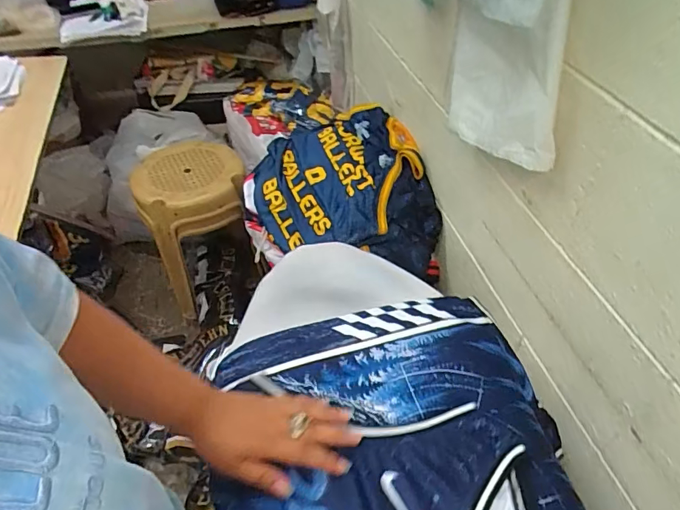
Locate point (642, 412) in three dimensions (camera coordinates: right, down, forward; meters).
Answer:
(0.368, 0.193, 0.534)

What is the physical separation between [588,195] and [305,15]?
3.973 feet

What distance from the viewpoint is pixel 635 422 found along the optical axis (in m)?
0.546

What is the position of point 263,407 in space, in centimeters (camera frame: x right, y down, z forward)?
(-7.9, 16.0, 47.5)

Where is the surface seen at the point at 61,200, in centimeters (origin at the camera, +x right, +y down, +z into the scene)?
(-97.2, -18.7, 165.5)

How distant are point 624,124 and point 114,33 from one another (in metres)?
1.475

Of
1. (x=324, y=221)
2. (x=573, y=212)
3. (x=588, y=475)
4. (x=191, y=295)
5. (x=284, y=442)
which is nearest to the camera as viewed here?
(x=284, y=442)

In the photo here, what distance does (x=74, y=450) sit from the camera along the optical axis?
0.187 metres

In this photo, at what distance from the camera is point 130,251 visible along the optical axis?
174.5 centimetres

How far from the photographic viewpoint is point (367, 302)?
2.057 feet

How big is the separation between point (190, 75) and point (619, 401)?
1676 millimetres

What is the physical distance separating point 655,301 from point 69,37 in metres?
1.657

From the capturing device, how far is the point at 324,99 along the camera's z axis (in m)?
1.548

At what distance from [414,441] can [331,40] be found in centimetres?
133.9

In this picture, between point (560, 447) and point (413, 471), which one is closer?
point (413, 471)

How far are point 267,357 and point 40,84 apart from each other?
1.195 metres

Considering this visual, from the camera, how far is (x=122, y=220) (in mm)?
1653

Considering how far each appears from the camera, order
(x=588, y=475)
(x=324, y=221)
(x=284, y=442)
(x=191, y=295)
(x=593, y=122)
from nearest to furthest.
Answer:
1. (x=284, y=442)
2. (x=593, y=122)
3. (x=588, y=475)
4. (x=324, y=221)
5. (x=191, y=295)

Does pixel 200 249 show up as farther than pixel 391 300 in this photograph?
Yes

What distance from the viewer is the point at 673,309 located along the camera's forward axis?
463 mm

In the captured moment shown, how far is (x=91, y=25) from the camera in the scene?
1440 mm

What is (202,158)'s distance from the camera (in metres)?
1.342

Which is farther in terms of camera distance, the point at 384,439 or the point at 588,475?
the point at 588,475
